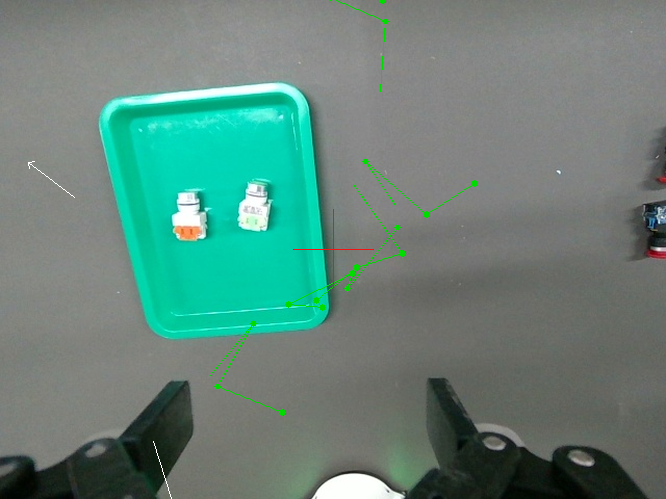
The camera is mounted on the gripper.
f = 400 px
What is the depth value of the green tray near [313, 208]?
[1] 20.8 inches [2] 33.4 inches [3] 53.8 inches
1

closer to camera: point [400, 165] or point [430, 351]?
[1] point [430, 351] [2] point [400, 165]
2

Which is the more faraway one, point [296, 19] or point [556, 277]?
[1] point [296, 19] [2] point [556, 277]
2

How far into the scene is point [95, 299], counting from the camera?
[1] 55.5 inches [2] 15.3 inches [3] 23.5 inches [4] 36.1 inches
3

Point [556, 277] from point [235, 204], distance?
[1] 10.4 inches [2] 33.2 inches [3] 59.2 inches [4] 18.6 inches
4

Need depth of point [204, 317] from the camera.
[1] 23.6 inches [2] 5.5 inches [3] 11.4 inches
1

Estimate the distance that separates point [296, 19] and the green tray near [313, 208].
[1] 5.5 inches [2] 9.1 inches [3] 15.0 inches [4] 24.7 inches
2

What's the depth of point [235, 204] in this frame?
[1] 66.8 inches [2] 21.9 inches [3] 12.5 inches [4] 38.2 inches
2

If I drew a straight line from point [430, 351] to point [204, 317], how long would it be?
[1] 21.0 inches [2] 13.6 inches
2

